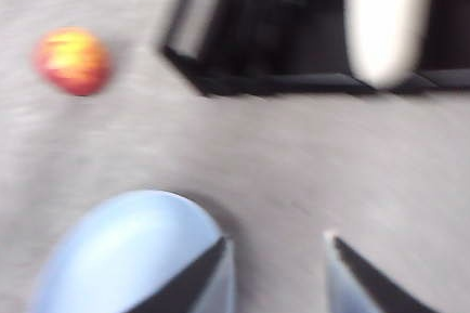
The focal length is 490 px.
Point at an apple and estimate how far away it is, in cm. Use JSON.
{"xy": [72, 61], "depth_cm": 53.0}
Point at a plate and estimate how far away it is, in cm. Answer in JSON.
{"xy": [123, 259], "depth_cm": 45.0}
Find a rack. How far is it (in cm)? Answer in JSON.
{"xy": [285, 38], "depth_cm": 48.1}
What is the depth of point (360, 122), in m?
0.414
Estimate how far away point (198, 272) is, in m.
0.104
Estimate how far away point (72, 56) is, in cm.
53.0
